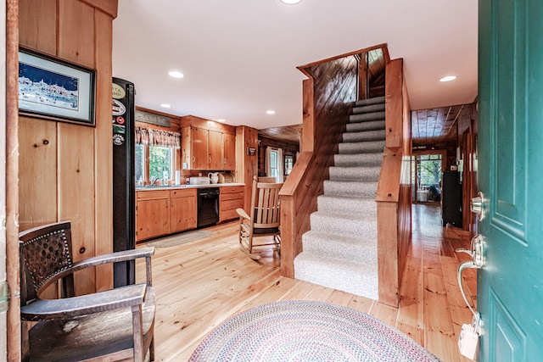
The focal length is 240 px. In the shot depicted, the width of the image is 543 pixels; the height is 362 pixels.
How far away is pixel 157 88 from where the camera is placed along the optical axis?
335 centimetres

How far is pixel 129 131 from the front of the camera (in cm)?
169

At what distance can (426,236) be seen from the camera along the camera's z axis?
4.32 metres

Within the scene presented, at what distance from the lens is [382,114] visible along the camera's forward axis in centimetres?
391

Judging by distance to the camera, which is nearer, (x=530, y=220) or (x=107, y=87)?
(x=530, y=220)

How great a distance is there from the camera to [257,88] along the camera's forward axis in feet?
11.2

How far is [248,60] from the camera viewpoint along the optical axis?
8.27ft

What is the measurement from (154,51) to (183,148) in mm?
2957

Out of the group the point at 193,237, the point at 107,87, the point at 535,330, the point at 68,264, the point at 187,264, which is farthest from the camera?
the point at 193,237

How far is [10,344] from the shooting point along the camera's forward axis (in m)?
0.54

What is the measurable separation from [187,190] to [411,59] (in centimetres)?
399

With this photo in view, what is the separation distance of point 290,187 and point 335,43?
143 cm

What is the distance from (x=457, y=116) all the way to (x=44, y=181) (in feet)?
22.7

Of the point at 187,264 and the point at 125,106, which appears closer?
the point at 125,106

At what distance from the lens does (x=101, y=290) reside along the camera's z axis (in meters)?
1.53

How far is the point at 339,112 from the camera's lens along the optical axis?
380 cm

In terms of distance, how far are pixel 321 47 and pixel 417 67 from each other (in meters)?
1.23

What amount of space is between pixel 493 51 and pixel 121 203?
6.54 feet

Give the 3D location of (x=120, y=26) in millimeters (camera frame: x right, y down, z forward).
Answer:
(-1224, -1248, 1915)

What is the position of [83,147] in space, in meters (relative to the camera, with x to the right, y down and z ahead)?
(-1.12, -0.20, 1.42)

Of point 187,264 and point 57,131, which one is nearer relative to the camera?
point 57,131

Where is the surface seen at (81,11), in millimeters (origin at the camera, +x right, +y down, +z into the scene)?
(-1146, -1026, 1432)

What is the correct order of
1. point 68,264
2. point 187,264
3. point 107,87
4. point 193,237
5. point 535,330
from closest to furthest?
point 535,330, point 68,264, point 107,87, point 187,264, point 193,237
